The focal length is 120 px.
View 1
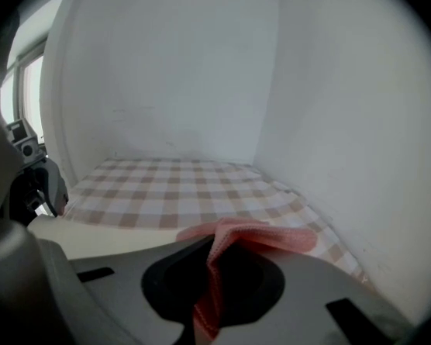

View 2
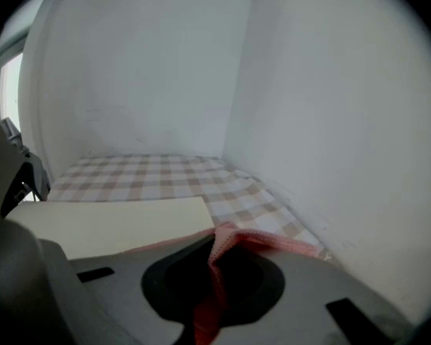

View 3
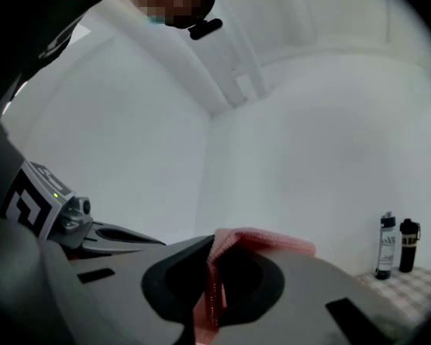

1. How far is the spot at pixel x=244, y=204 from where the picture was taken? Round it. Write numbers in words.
Sixty-two centimetres
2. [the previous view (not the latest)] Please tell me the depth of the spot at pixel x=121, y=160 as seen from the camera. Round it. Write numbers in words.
Thirty-seven centimetres
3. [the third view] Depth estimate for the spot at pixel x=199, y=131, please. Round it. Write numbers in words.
Ninety-four centimetres
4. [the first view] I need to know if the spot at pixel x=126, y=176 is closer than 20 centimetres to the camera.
No
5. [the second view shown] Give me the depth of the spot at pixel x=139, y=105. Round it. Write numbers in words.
Forty centimetres
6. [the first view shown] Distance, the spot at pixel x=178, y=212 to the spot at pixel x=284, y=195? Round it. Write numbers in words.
Twenty-eight centimetres
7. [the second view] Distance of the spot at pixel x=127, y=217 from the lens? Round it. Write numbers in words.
Thirteen centimetres
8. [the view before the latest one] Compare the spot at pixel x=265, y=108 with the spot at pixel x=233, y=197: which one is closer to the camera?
The spot at pixel x=233, y=197
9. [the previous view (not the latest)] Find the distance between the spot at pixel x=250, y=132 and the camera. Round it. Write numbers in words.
Forty-three centimetres
